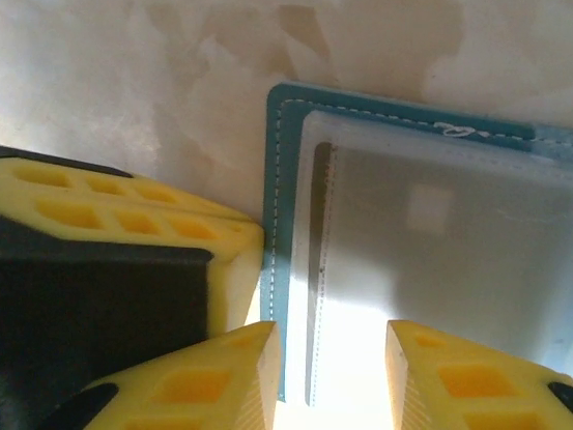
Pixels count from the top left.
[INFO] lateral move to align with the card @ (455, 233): 26 millimeters right
